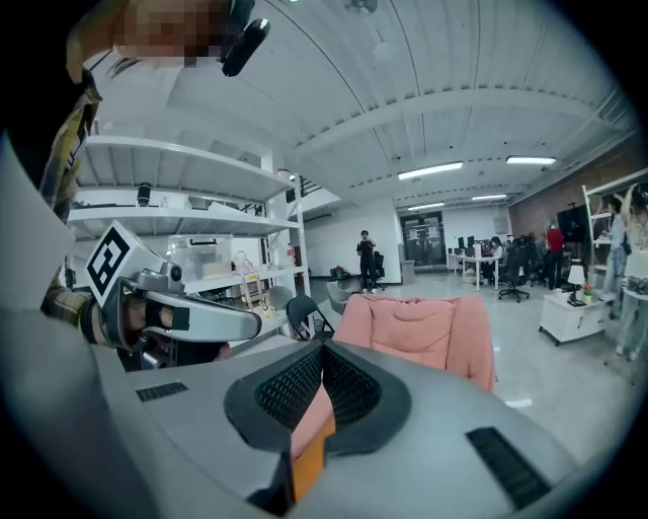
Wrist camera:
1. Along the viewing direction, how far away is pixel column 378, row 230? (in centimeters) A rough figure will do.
455
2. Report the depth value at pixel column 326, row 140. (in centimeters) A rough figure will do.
179
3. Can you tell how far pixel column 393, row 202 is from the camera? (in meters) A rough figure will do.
4.42
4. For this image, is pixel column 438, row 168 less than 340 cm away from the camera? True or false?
True.
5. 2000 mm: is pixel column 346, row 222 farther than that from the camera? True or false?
True.
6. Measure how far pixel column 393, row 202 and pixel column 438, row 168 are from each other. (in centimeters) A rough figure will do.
240
